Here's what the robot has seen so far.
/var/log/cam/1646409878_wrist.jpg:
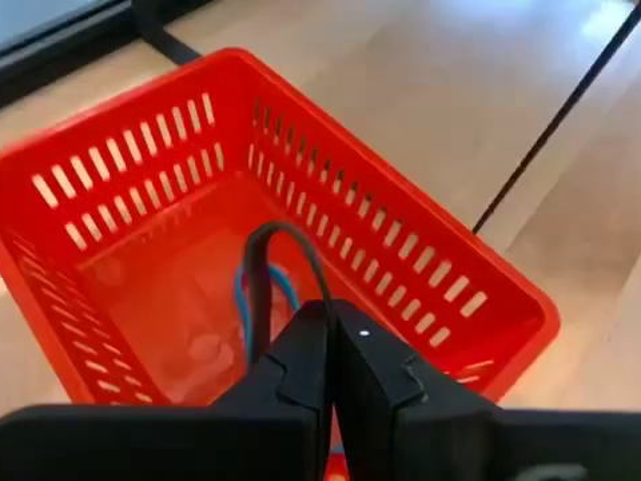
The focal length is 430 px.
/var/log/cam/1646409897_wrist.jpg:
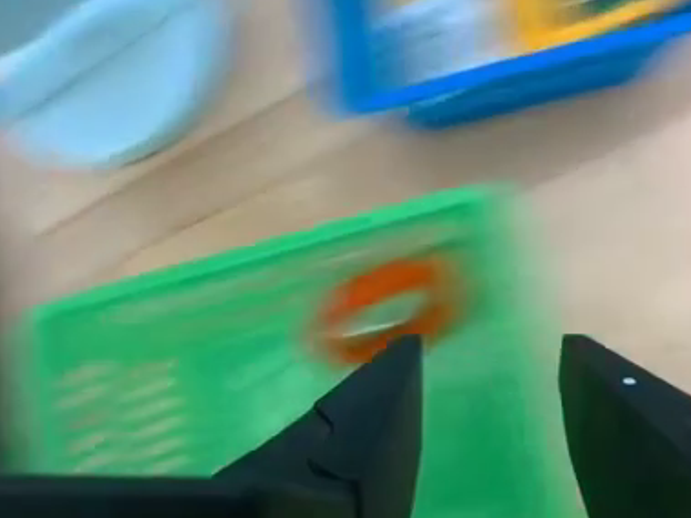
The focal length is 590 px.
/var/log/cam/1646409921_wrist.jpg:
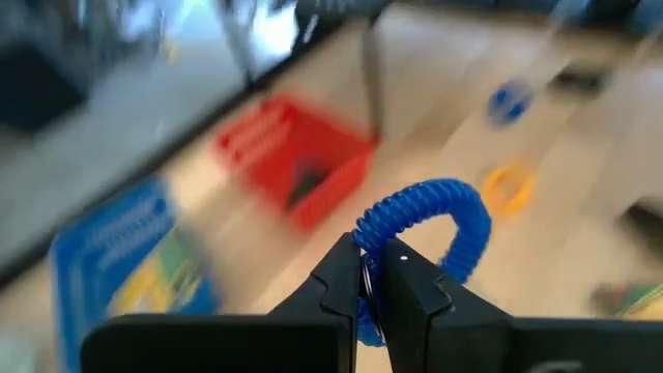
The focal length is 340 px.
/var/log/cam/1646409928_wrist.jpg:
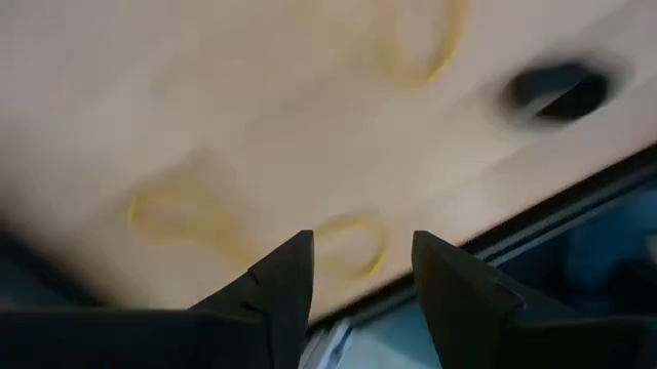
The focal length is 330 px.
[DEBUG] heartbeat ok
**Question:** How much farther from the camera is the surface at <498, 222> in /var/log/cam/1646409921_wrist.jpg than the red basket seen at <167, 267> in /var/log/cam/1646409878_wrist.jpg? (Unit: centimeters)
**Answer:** 12.5 centimeters

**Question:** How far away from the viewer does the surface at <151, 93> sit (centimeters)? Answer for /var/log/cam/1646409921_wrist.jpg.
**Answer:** 222.0 centimeters

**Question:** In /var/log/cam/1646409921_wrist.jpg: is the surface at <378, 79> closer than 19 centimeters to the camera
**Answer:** nope

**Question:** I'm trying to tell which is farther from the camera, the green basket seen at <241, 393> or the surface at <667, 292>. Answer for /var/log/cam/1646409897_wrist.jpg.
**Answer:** the green basket seen at <241, 393>

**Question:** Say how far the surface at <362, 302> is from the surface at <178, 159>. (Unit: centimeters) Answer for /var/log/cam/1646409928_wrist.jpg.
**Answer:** 15.1 centimeters

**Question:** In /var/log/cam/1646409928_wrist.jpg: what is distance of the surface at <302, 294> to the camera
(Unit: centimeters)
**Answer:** 8.4 centimeters

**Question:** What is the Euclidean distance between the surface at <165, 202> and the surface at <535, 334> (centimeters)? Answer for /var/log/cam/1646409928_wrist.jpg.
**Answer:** 17.3 centimeters

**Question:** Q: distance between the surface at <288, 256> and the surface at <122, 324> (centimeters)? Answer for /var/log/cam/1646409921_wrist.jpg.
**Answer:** 29.0 centimeters

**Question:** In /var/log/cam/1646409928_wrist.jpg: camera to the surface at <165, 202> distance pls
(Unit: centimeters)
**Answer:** 17.5 centimeters

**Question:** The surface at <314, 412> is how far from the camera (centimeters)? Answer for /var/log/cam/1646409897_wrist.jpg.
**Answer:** 7.5 centimeters

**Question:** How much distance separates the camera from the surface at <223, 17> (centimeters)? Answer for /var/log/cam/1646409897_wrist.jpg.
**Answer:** 25.9 centimeters

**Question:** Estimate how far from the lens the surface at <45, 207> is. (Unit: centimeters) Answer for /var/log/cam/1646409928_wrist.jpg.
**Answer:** 16.7 centimeters

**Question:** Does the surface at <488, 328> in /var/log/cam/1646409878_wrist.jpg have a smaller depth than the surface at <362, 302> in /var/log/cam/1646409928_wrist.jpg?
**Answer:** yep

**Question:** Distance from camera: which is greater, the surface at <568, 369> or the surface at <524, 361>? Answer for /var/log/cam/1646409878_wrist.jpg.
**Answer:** the surface at <568, 369>

